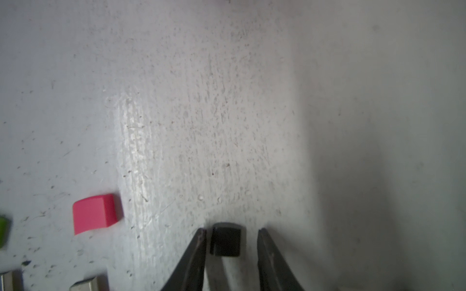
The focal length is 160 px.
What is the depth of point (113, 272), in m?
0.095
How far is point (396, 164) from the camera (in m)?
0.105
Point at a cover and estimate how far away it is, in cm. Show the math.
Pixel: (225, 241)
Endpoints: (210, 239), (240, 240)
Apparent span = √((240 - 210)² + (240 - 239)²) = 30 px
Real span ≈ 1.7 cm
Depth = focal length · real span / apparent span = 160 · 1.7 / 30 = 9.1 cm
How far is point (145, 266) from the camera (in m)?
0.096
